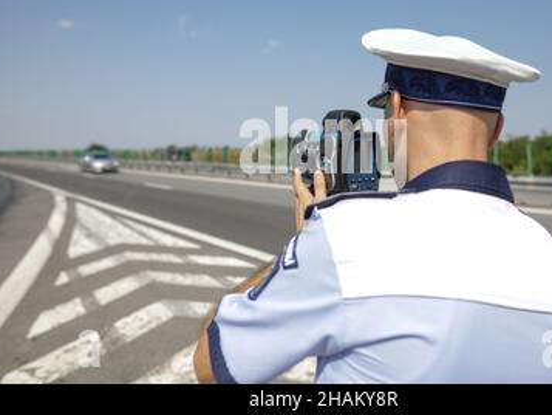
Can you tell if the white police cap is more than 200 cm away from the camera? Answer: No.
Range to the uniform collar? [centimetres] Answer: 98.1 cm.
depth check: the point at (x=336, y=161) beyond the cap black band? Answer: Yes.
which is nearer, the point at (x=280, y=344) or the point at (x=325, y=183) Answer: The point at (x=280, y=344).
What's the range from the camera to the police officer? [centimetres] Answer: 89.7 cm.
